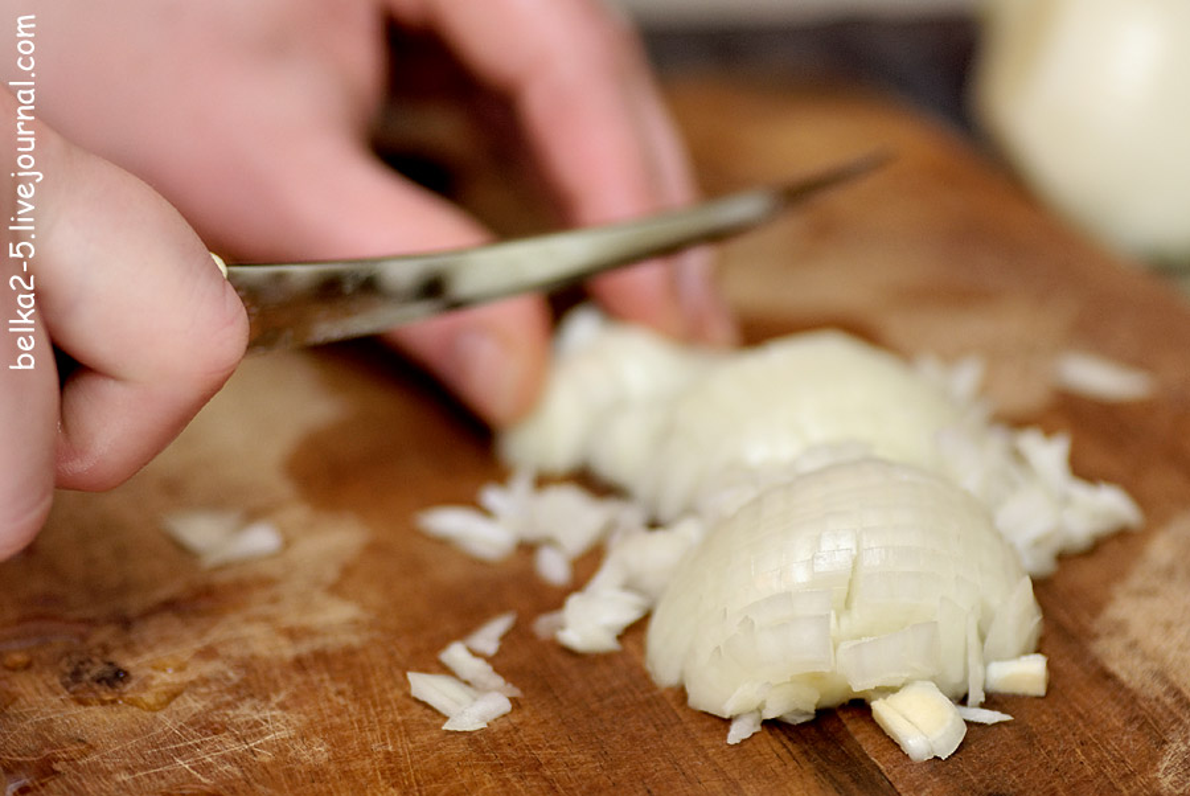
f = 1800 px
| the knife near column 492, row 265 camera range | 309 millimeters |
